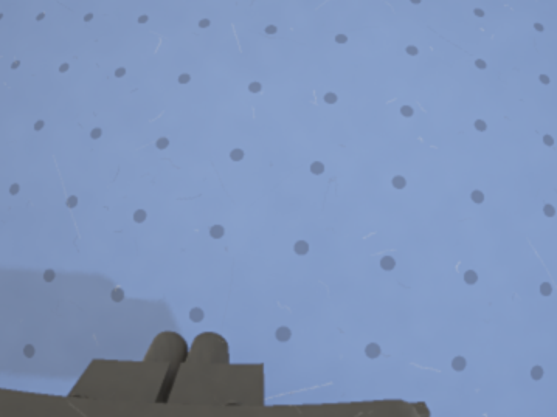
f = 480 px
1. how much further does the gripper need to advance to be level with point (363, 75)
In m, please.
approximately 0.067 meters
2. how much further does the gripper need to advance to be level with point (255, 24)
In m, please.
approximately 0.085 meters
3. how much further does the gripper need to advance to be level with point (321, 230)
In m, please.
approximately 0.036 meters
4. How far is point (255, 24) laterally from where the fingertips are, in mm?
19 millimeters right
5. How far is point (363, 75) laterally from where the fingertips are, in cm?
6.5 centimeters right
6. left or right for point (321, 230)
right
